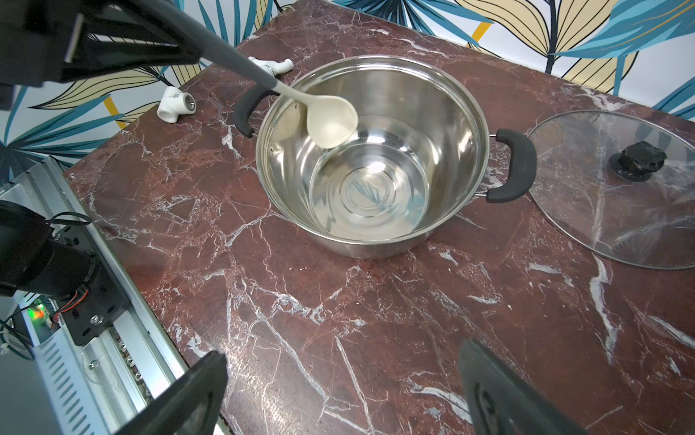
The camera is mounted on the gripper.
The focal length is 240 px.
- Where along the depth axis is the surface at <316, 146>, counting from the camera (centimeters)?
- 38.4 cm
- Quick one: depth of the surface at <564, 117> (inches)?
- 15.8 in
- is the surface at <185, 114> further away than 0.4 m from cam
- yep
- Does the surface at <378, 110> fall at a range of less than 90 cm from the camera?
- yep
